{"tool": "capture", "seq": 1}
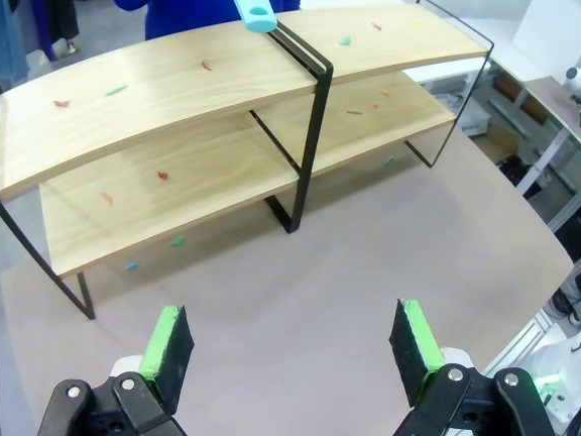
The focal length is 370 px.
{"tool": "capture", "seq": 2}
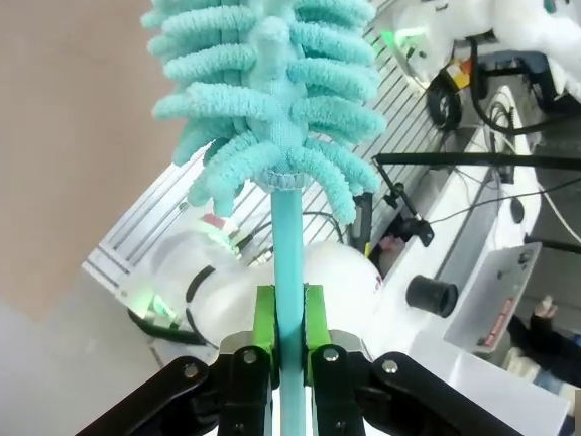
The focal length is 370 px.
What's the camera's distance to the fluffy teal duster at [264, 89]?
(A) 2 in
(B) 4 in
(B) 4 in

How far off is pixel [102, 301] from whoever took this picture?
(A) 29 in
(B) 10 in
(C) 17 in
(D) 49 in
(D) 49 in

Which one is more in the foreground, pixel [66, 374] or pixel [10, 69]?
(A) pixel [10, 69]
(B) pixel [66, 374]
(A) pixel [10, 69]

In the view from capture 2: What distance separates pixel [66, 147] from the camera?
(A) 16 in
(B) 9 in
(A) 16 in

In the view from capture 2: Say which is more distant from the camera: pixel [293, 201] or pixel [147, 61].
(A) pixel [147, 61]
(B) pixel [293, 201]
(A) pixel [147, 61]

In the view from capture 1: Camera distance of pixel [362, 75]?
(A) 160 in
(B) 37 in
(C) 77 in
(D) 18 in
(D) 18 in

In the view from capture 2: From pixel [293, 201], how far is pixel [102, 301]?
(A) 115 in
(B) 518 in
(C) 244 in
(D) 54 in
(D) 54 in

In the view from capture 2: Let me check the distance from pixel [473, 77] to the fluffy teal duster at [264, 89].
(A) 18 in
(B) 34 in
(B) 34 in

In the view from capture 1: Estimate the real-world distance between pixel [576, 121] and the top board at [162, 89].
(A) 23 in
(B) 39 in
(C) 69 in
(C) 69 in

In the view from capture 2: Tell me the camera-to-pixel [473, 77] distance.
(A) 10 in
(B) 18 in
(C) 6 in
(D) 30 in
(D) 30 in

